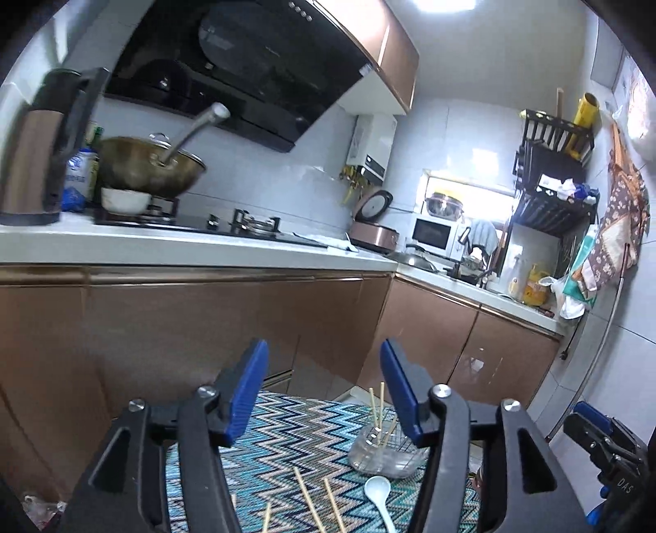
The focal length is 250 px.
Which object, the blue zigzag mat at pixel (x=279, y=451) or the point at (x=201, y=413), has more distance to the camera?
the blue zigzag mat at pixel (x=279, y=451)
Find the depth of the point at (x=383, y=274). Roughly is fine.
~111cm
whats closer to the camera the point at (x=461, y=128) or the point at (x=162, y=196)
the point at (x=162, y=196)
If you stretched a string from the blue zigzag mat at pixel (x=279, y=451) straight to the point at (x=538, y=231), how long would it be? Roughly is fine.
~176cm
